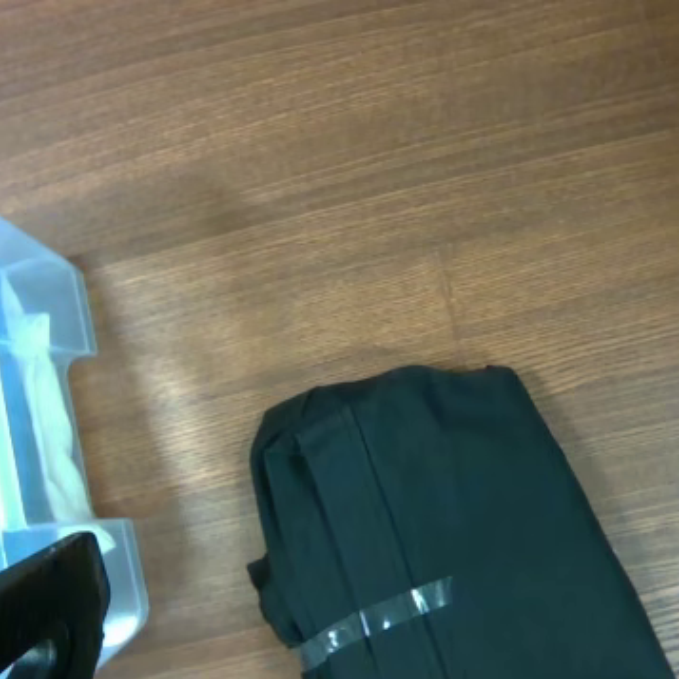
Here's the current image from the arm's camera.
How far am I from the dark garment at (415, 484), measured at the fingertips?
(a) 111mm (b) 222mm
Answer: (b) 222mm
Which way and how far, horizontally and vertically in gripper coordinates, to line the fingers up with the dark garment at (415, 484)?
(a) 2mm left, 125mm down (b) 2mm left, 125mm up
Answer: (a) 2mm left, 125mm down
